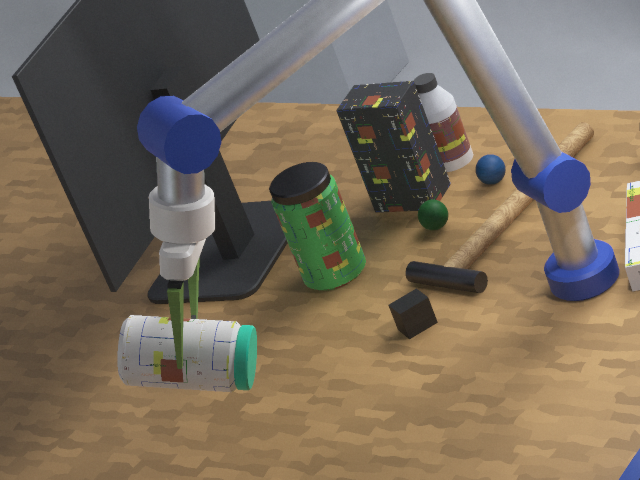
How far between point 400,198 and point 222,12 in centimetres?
35.8

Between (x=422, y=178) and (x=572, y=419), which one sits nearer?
(x=572, y=419)

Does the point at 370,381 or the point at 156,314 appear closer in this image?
the point at 370,381

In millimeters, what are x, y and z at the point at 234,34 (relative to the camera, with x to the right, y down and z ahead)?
(-117, -280, 3200)

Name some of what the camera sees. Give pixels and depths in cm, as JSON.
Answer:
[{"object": "hammer", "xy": [486, 234], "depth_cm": 294.5}, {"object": "block", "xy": [413, 313], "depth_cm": 283.4}]

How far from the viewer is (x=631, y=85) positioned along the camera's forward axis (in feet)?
15.604

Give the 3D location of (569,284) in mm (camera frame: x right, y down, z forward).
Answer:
(296, 53, 2778)

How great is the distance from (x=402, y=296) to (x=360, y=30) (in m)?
2.220

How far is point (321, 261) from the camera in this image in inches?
116.90

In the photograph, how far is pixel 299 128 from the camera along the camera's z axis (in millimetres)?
3397

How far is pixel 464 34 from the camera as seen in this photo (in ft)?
8.529

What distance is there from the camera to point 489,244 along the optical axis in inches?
116.08

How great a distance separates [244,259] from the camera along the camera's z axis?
10.225 feet

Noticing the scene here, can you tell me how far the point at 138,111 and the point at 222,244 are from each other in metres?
0.242

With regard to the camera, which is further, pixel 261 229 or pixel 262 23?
pixel 262 23

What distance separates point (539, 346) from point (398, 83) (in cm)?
47.3

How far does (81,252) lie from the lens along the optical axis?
3.305 m

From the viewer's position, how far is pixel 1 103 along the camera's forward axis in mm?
3817
